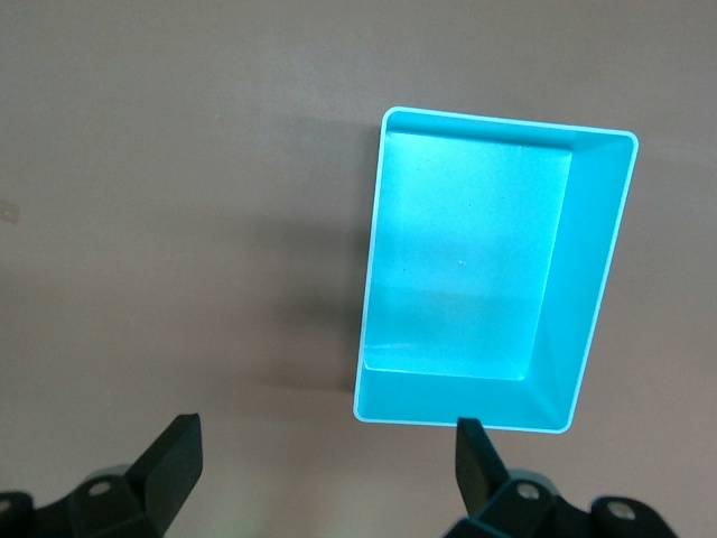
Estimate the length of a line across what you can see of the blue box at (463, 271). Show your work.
Real span ≈ 25.4 cm
Opposite edges: (369, 262), (604, 286)
Apparent span = √((604 − 369)² + (286 − 262)²) = 236 px
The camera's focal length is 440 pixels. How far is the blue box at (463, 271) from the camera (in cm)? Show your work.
Depth = focal length × real span ÷ apparent span = 440 × 25.4 ÷ 236 = 47.4 cm
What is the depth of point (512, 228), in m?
0.520
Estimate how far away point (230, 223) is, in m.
0.508
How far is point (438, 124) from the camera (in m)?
0.443
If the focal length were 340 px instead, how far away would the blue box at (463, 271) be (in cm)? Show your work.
Depth = focal length × real span ÷ apparent span = 340 × 25.4 ÷ 236 = 36.6 cm
